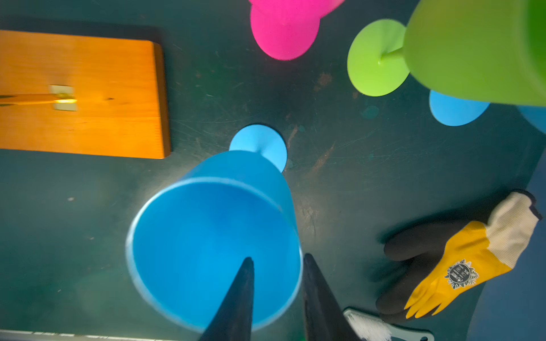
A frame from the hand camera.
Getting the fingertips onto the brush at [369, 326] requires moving 0.15 meters to the right, 0.27 meters down and 0.10 meters forward.
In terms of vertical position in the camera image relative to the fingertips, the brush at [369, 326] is further down.
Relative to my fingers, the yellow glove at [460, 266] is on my right.
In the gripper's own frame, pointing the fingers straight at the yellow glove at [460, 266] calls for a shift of 0.25 meters to the right and 0.15 meters down.
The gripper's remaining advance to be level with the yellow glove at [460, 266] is 0.11 meters.
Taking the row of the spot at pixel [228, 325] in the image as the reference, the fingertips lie above it.
